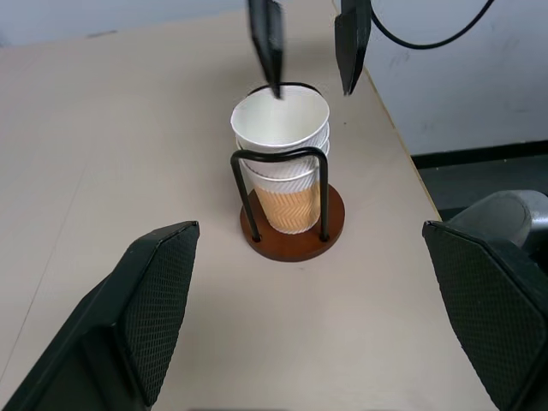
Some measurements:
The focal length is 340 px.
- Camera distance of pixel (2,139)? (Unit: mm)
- Approx. 490 mm.
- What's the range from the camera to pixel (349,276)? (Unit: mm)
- Approx. 292 mm.
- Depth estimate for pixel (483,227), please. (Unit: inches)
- Approx. 17.7 in.
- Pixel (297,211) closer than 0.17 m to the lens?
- No.
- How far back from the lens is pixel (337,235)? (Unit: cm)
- Approx. 31.2 cm.
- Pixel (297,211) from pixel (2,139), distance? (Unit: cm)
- Approx. 47.7 cm.
